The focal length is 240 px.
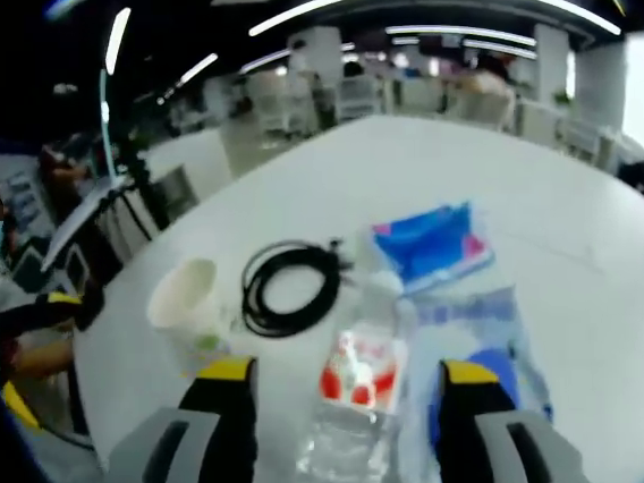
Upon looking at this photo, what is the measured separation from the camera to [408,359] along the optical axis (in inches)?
6.18

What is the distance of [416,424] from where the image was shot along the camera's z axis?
118mm

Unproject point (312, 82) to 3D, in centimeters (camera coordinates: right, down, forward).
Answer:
(-17.1, -208.5, 265.4)

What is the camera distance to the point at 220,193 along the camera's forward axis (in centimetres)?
50.5

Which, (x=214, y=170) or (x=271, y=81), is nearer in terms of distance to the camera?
(x=214, y=170)

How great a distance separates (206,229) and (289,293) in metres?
0.23

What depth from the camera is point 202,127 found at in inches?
164.94

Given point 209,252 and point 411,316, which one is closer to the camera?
point 411,316

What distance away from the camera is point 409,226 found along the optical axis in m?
0.29

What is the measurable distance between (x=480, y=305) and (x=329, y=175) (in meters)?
0.36

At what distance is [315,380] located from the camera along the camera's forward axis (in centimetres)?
17.0

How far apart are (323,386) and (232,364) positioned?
5.7 cm

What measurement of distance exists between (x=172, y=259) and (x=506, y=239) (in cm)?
49.4

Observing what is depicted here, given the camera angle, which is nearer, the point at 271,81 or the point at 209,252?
the point at 209,252

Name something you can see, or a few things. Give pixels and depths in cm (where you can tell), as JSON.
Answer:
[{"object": "bottle", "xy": [353, 370], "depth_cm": 12.2}, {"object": "cup", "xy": [185, 307]}]

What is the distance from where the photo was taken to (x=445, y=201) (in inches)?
12.78

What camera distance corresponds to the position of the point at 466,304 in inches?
6.73

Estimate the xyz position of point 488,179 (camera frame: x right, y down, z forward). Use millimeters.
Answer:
(302, -120, 358)
